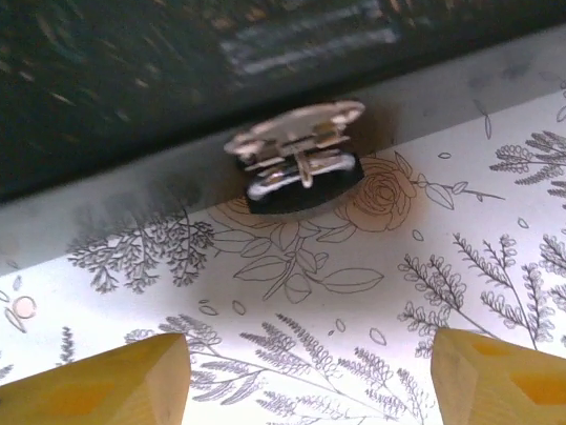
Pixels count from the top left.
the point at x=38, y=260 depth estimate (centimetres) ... 13.3
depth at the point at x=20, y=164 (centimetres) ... 5.8
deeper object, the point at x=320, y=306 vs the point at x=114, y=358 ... point at x=320, y=306
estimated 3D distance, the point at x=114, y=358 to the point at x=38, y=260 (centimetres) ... 7.1
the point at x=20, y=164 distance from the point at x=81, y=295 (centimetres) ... 9.6
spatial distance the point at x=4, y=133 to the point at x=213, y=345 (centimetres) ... 10.0
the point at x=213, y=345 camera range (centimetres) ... 13.9
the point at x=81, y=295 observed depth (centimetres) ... 14.2
